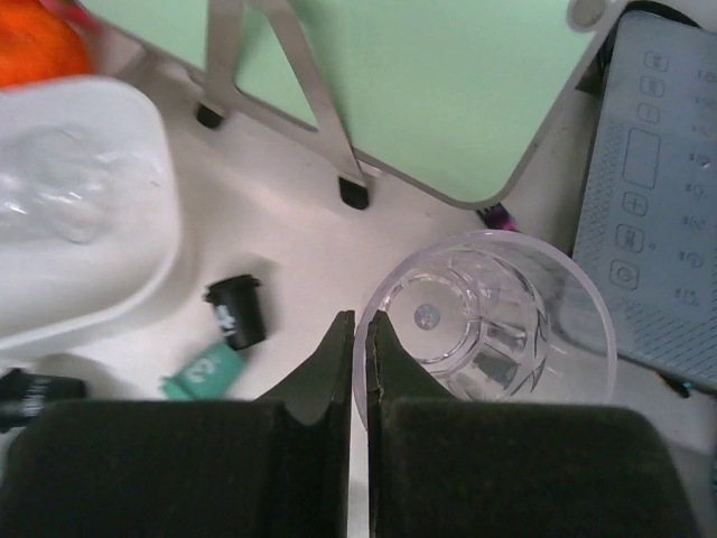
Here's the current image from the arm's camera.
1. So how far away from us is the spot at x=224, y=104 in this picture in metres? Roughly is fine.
I'd estimate 0.31 m.
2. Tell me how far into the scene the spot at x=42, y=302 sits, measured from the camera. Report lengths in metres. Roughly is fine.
Roughly 0.29 m from the viewpoint.
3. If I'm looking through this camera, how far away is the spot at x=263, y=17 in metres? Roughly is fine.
The depth is 0.24 m.
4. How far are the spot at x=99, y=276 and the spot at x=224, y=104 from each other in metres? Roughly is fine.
approx 0.15 m
